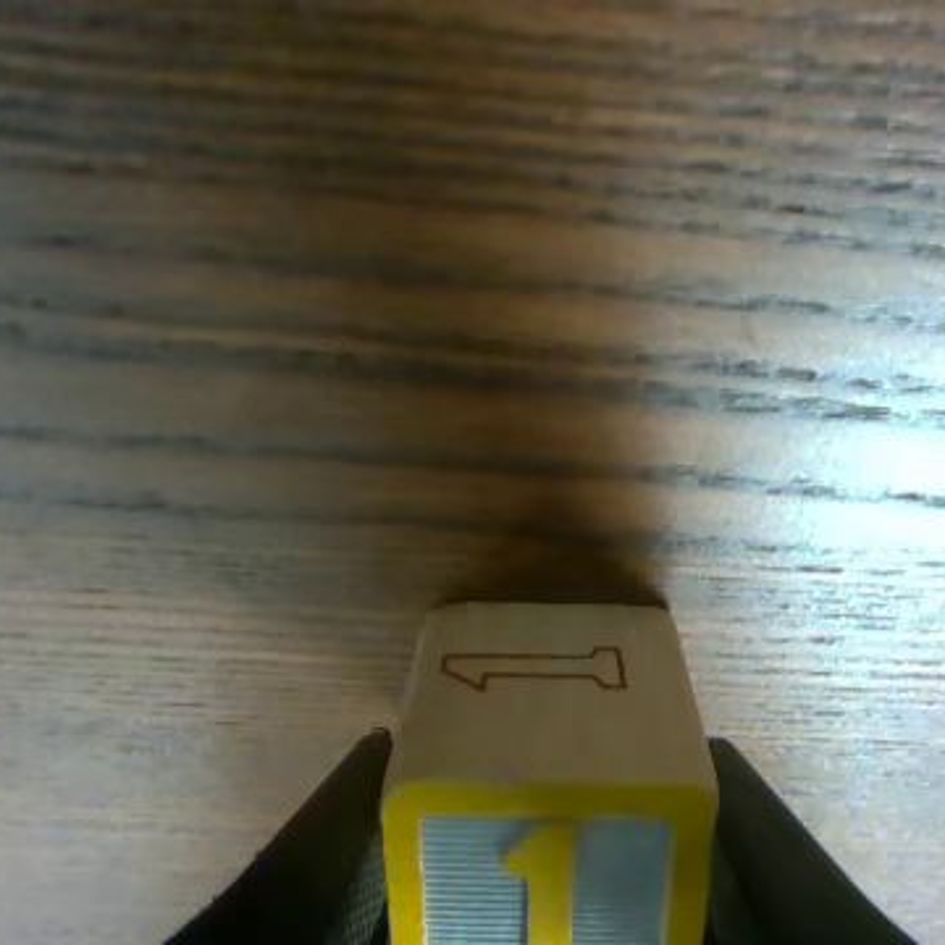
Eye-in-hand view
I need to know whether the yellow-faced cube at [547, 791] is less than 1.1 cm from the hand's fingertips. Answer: No.
